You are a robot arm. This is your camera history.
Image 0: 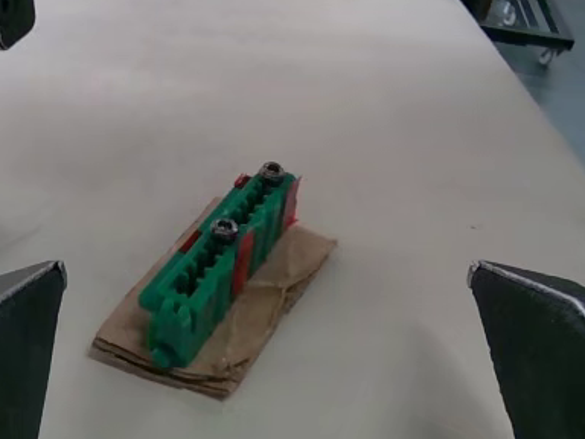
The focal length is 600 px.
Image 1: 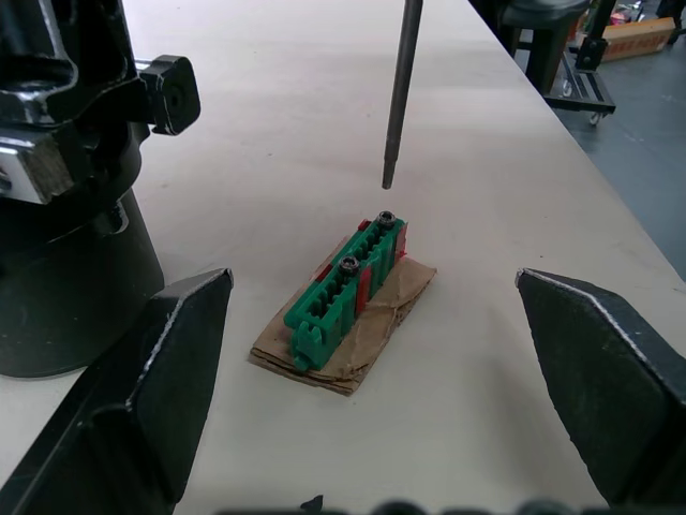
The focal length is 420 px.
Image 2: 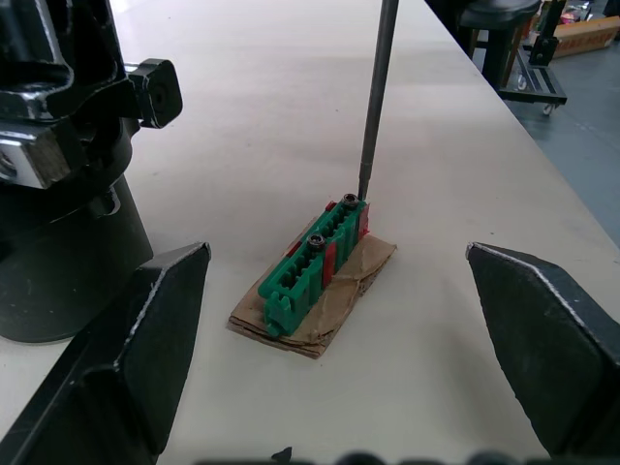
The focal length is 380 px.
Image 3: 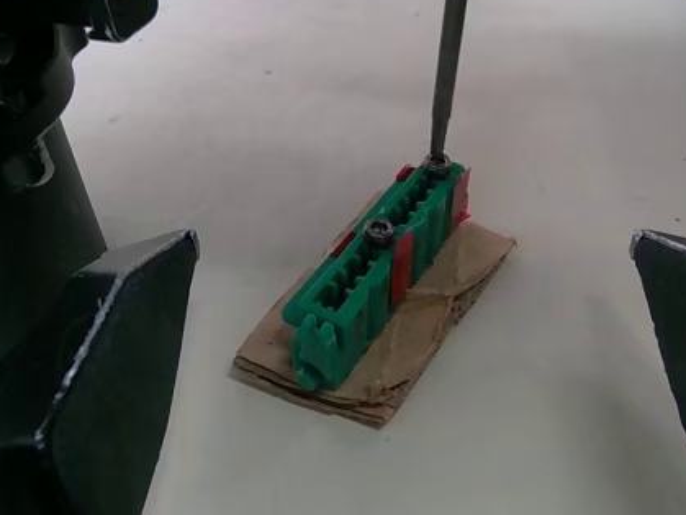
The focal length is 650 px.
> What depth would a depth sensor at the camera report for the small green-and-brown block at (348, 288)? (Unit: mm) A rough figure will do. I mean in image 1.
99
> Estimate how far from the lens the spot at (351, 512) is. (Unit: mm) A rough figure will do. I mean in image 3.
91
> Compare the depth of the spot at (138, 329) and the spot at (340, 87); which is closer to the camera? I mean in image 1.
spot at (138, 329)
